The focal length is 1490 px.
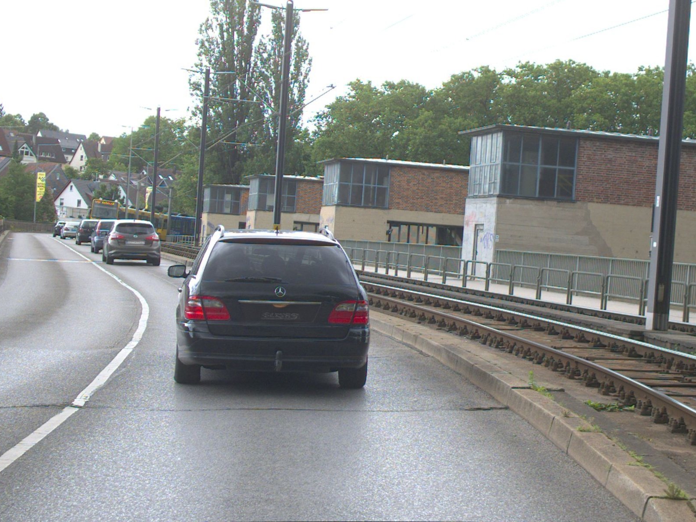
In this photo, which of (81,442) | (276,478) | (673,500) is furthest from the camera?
(81,442)

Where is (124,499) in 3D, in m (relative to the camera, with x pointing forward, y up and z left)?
(8.25, -1.31, 1.24)

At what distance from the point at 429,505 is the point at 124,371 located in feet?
21.4

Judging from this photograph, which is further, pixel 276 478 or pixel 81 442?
pixel 81 442

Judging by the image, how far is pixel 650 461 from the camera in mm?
9054

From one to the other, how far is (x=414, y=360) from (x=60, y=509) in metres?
9.06

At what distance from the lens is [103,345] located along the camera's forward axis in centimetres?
1699

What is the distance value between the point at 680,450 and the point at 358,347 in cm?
301

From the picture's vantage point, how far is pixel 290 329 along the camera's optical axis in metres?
12.6

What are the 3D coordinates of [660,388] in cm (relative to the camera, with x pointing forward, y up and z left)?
(1292, -110, -270)

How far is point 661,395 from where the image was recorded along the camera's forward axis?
41.8ft

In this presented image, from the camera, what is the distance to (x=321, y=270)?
42.4ft

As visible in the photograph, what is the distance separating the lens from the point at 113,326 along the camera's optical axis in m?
20.0

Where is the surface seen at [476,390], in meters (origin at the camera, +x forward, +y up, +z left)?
(13.90, -1.20, -1.19)

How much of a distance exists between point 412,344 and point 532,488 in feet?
31.6

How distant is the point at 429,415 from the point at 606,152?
41775 mm

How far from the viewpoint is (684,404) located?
12163 millimetres

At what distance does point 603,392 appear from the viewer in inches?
550

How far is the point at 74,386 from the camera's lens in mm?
13229

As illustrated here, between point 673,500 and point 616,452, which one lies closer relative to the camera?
point 673,500

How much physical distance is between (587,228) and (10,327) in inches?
1417

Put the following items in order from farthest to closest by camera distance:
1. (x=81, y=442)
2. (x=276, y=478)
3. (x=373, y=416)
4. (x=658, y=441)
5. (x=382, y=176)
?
(x=382, y=176) > (x=373, y=416) > (x=658, y=441) > (x=81, y=442) > (x=276, y=478)

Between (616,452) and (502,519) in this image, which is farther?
(616,452)
